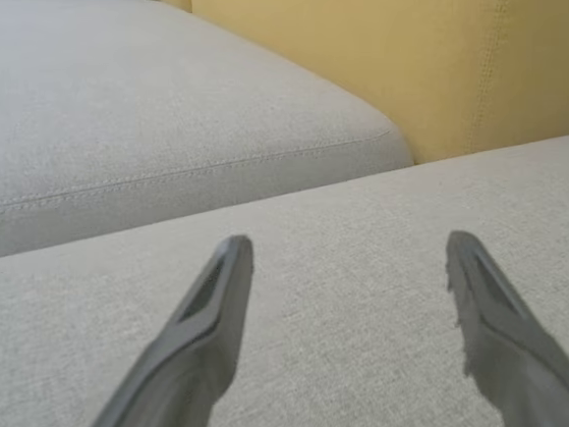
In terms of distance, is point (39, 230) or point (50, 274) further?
point (39, 230)

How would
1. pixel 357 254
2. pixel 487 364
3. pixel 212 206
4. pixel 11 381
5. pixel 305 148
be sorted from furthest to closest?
pixel 305 148
pixel 212 206
pixel 357 254
pixel 11 381
pixel 487 364

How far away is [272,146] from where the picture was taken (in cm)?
53.1

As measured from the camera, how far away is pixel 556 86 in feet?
1.925

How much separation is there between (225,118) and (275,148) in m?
0.066

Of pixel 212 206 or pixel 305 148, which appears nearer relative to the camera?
pixel 212 206

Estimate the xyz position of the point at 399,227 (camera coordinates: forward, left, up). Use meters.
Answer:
(0.306, -0.072, -0.009)

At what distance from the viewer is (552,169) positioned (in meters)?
0.394

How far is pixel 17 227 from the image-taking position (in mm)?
435

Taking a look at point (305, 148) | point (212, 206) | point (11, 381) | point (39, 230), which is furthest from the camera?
point (305, 148)

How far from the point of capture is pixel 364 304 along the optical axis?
0.237 metres

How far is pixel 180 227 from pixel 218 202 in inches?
6.69

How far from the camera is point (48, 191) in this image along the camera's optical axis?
1.474ft

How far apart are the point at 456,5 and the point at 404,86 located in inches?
5.04

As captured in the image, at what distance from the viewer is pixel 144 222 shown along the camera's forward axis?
0.473 metres

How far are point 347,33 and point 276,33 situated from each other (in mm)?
252

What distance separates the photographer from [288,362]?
0.207 m

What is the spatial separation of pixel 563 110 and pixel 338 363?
57.3 centimetres

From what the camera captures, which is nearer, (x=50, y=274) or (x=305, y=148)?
(x=50, y=274)

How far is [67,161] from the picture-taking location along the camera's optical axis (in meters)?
0.471

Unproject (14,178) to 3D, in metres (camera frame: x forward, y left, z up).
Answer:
(0.449, 0.228, 0.030)

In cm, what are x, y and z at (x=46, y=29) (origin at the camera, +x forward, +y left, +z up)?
(90.0, 40.9, 31.9)

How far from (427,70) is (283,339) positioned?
0.496 meters
